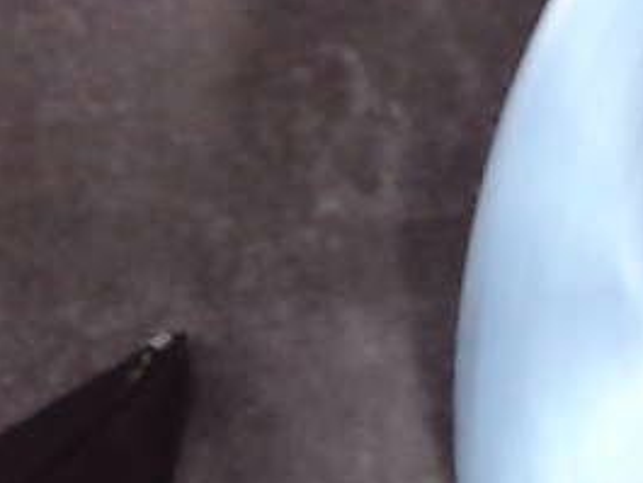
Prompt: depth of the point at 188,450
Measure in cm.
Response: 14.6

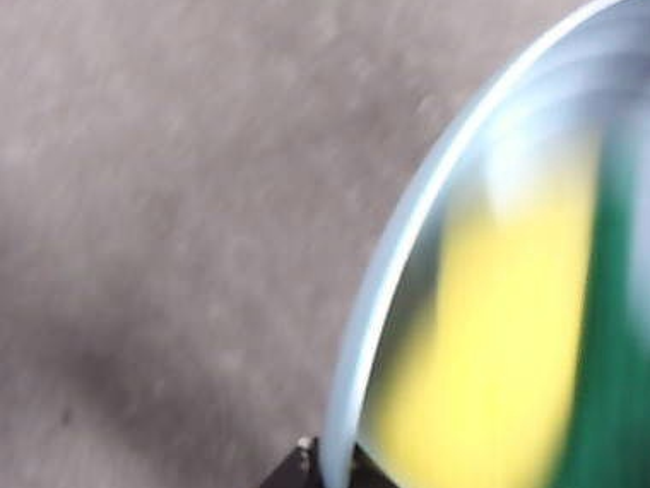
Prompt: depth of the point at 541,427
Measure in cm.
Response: 17.4

